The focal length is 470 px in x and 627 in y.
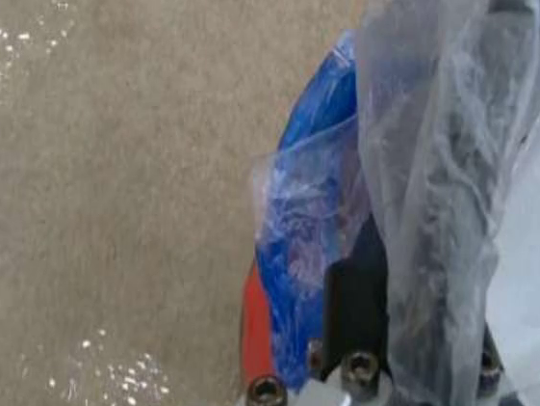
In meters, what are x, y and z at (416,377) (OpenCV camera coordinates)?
(0.028, 0.025, 0.085)

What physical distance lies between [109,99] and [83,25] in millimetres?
65

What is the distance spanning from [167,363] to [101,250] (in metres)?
0.084

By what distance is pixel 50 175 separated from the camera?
40.1 centimetres

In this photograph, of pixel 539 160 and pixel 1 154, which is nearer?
pixel 539 160

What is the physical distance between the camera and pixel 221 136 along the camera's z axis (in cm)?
45.6

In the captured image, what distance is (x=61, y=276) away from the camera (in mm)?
370

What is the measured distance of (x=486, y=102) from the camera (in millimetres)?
81

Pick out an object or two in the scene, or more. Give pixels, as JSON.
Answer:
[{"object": "clear liner bag", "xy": [431, 225]}]

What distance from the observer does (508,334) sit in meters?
0.137

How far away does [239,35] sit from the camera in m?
0.512

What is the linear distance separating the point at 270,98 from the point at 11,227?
0.239 metres

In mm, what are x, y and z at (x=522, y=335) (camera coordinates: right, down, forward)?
(81, 32, 140)

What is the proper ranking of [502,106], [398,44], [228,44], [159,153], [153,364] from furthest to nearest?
[228,44] > [159,153] > [153,364] > [398,44] > [502,106]

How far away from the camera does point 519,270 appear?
0.430 ft

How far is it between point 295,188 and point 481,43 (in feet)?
0.269

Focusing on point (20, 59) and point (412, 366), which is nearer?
point (412, 366)

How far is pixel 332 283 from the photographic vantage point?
0.395 ft
